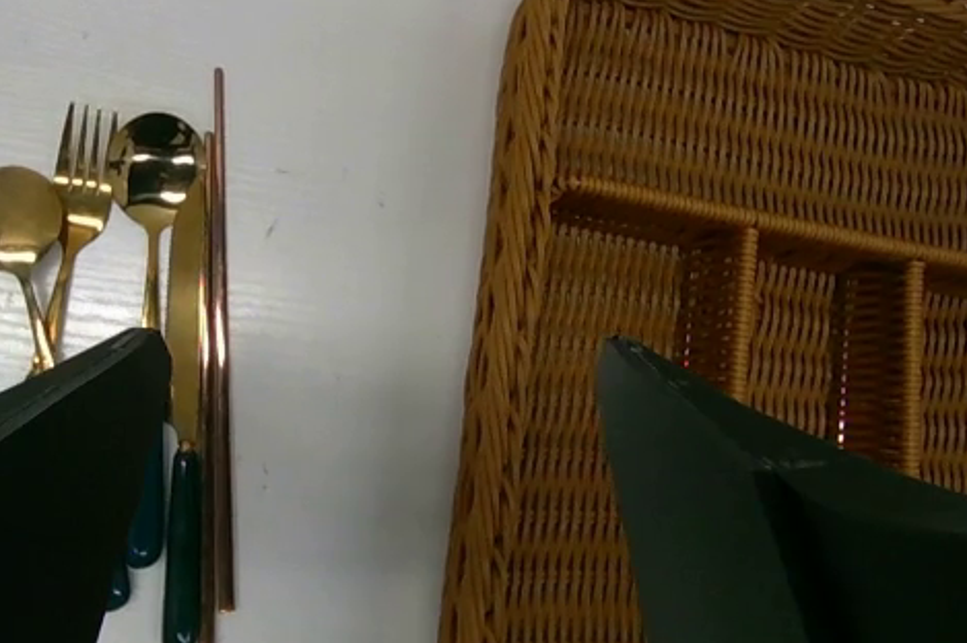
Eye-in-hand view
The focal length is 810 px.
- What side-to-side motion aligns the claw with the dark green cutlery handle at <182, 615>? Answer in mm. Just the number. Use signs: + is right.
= -84
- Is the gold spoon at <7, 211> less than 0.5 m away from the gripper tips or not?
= Yes
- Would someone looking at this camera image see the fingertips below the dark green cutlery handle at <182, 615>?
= No
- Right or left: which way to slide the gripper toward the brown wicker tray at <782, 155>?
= right
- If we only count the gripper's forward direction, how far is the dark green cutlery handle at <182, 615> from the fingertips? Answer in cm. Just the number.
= 1.2
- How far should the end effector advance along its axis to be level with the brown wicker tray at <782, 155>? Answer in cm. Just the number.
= 21.8
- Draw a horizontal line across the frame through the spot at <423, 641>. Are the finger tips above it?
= Yes
